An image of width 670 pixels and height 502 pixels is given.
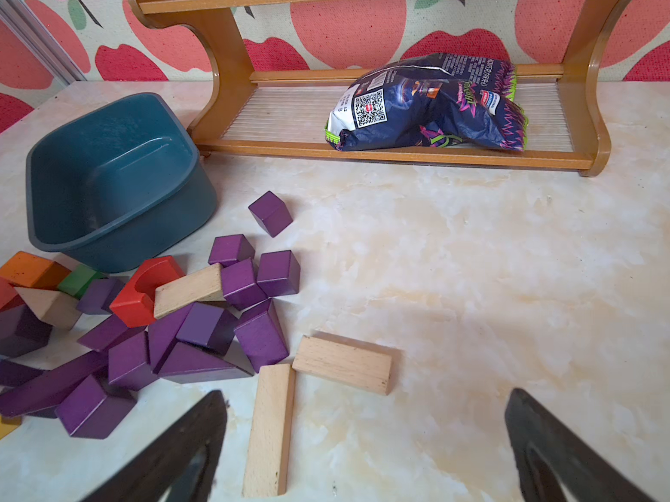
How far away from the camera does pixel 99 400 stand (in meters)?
0.238

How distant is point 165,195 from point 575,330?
0.376 m

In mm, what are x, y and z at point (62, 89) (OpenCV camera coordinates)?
(-593, -333, 687)

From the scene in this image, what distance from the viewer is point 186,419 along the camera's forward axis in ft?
0.282

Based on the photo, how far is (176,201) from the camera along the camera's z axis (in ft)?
1.015

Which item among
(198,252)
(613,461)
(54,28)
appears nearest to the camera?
(613,461)

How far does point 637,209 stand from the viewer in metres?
0.250

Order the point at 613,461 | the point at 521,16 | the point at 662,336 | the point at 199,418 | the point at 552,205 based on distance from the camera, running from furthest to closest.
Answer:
the point at 521,16 → the point at 552,205 → the point at 662,336 → the point at 613,461 → the point at 199,418

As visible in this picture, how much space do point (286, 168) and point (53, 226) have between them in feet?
0.815

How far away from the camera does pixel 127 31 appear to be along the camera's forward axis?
0.581m

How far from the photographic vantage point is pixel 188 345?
24.4cm

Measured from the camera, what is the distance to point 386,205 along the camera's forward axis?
31.7cm

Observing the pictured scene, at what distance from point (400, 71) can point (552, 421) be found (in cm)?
32.5

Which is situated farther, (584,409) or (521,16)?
(521,16)

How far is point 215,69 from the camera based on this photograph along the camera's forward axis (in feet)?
1.414

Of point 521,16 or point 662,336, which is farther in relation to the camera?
point 521,16

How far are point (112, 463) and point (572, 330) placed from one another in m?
0.365

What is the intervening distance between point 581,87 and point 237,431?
0.460m

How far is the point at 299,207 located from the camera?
34.3cm

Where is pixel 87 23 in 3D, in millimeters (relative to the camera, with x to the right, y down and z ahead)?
(-476, -412, 599)

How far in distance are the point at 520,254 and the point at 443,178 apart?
0.382 feet

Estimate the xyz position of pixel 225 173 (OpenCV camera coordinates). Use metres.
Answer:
(-0.146, -0.099, 0.406)

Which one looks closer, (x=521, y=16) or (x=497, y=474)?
(x=497, y=474)
